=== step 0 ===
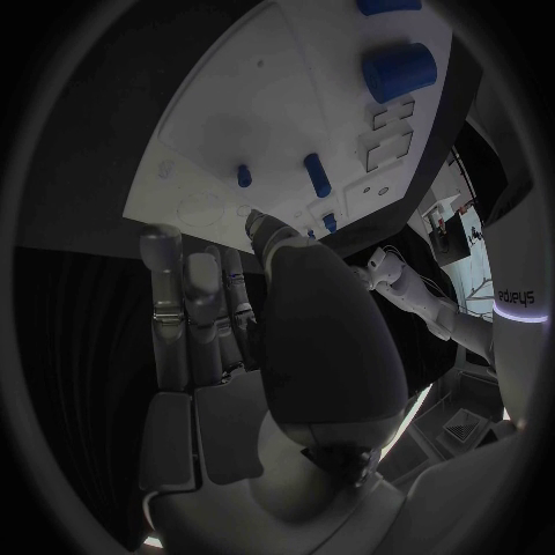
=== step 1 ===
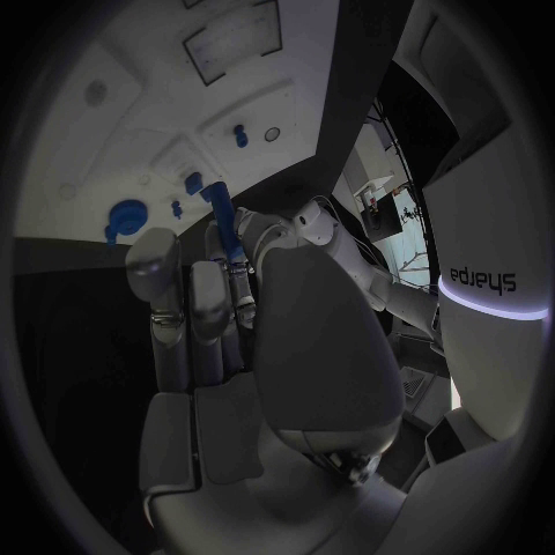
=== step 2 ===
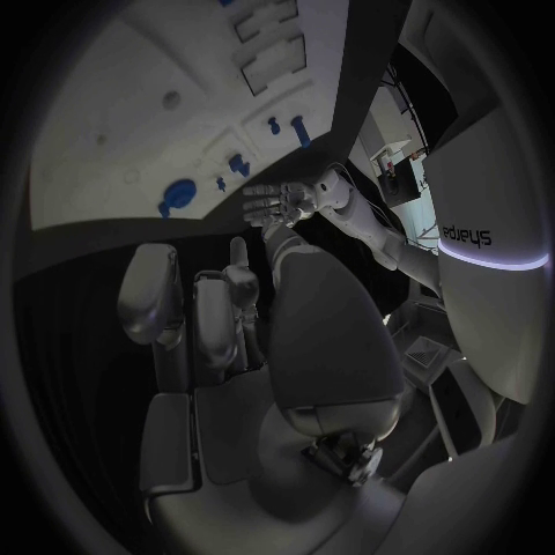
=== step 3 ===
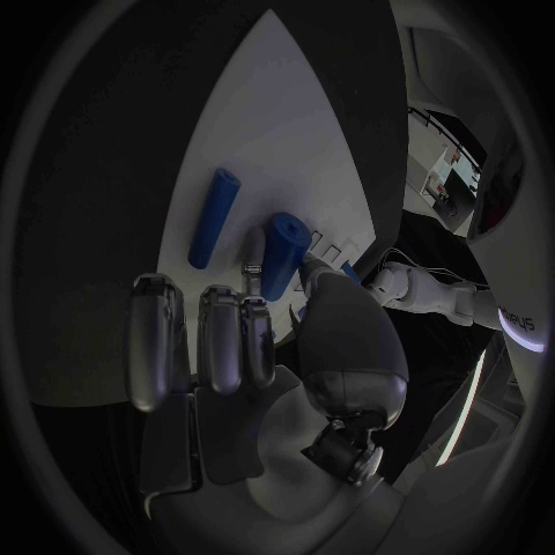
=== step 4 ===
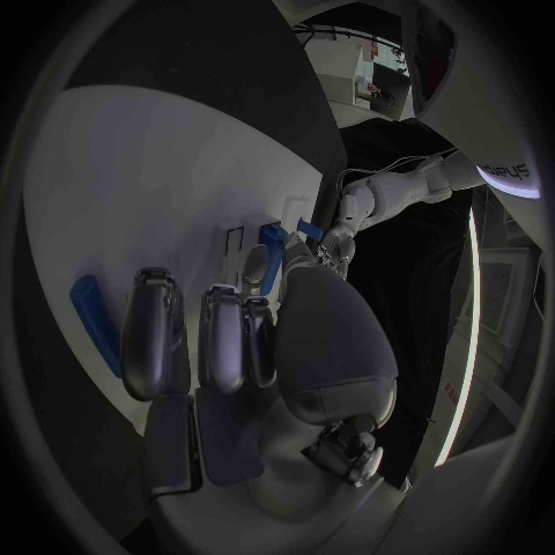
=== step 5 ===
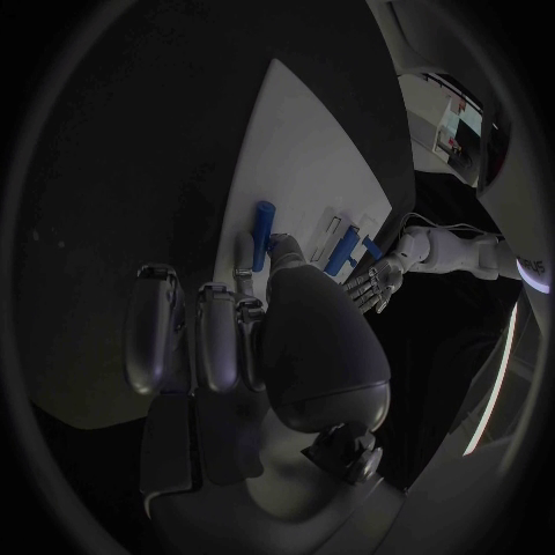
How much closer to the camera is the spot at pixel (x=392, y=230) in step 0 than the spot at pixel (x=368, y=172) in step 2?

72.0cm

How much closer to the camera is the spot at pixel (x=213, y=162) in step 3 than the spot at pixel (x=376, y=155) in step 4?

86.2cm

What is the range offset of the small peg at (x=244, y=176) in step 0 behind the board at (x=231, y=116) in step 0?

4.2cm

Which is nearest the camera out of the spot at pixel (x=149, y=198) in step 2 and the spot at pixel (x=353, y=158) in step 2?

The spot at pixel (x=149, y=198) in step 2

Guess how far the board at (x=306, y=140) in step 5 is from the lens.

10.2cm

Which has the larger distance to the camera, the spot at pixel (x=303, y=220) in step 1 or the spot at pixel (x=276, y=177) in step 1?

The spot at pixel (x=303, y=220) in step 1

